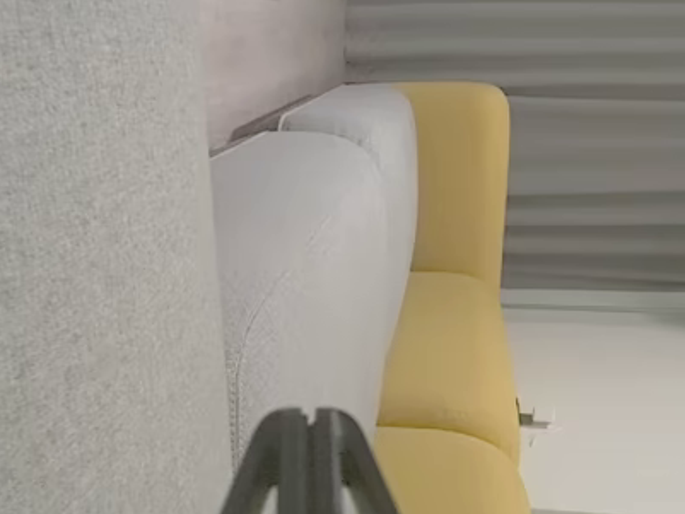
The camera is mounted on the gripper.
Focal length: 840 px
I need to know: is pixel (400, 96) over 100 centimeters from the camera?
yes

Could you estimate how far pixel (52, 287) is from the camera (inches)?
around 8.7 inches

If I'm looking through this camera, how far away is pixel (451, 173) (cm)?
around 284.5 centimeters

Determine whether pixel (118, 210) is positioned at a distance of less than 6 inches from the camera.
no

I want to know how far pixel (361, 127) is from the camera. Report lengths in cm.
around 184.4 centimeters

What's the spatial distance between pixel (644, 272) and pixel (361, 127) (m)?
around 2.282 meters

